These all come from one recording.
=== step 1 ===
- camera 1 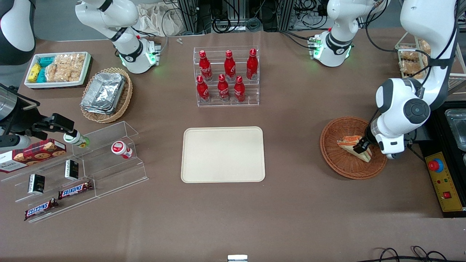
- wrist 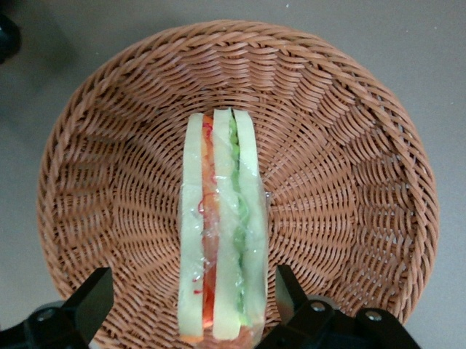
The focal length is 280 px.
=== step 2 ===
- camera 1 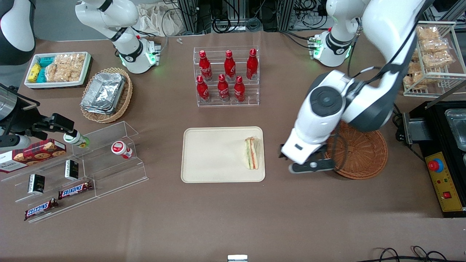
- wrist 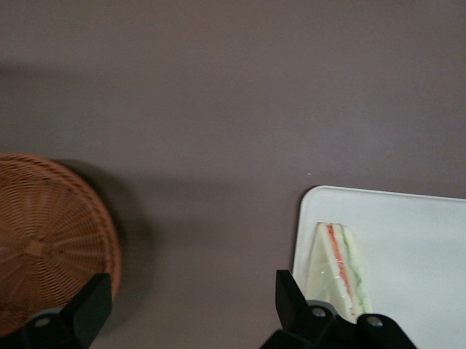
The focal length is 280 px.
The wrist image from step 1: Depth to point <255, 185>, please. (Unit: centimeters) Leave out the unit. 17.6
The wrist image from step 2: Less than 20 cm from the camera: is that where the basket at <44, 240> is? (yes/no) no
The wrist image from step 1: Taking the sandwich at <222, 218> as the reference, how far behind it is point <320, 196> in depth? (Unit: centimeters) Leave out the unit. 7.6
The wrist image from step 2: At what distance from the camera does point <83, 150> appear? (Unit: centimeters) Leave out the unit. 43.6
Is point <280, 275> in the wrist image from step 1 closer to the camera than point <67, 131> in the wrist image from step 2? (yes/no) yes
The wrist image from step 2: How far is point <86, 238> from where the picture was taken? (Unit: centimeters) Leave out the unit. 43.0
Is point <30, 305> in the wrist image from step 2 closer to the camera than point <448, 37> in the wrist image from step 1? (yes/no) no
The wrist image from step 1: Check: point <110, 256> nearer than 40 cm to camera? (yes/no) yes
